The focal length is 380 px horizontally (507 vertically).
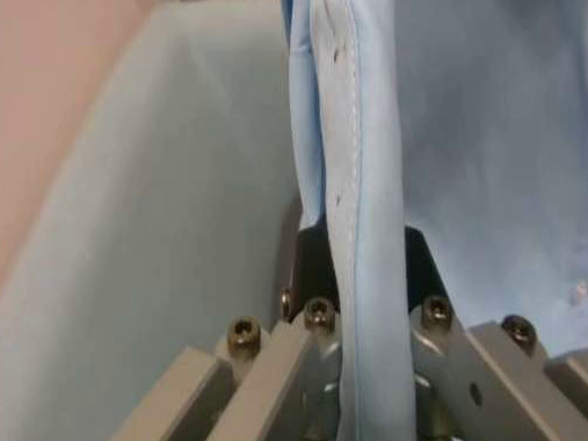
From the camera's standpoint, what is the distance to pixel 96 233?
18.67 inches

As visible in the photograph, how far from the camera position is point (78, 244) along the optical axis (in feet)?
1.515

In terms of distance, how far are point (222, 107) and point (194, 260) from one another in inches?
8.73

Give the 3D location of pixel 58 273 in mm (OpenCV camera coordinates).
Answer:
(-270, 46, 444)

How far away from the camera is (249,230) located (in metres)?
0.724

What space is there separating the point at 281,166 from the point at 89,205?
0.395m

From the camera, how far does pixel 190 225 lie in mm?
591

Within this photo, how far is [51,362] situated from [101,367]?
0.053 m

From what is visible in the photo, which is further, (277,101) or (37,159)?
(277,101)

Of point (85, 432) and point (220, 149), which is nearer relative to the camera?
point (85, 432)

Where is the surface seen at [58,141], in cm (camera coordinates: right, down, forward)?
(-33.0, -8.4, 54.5)

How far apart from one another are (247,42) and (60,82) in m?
0.284

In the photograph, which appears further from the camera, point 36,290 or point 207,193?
point 207,193

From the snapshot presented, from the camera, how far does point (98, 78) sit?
616 millimetres

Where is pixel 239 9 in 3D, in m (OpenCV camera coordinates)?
(-0.092, -0.268, 0.647)

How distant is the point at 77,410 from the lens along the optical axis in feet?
1.362

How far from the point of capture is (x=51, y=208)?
48.3 centimetres

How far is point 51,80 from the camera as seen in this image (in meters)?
0.552

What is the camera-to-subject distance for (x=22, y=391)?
1.266 feet

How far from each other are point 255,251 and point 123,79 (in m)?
0.314

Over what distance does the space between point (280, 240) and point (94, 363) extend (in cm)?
43.1
